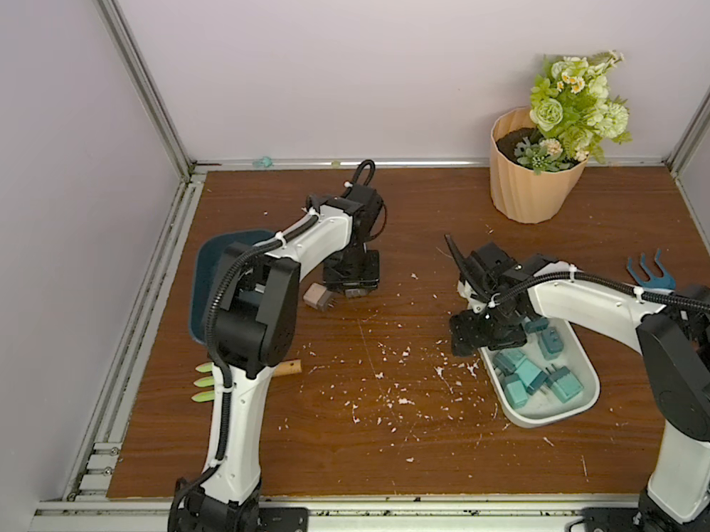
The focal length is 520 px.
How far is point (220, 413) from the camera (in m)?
0.61
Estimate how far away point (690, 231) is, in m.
1.14
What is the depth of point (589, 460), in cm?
81.5
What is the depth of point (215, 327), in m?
0.59
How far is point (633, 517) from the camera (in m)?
0.76
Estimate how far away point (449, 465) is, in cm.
81.2
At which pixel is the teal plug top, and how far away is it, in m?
(516, 392), 0.842 m
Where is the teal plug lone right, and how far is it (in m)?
(550, 343), 0.891 m
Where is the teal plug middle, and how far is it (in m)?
(530, 376), 0.870 m
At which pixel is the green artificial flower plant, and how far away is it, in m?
(573, 107), 0.943 m
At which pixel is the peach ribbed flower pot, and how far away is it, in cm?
(521, 193), 103.4 cm
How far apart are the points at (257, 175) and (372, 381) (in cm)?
60.2
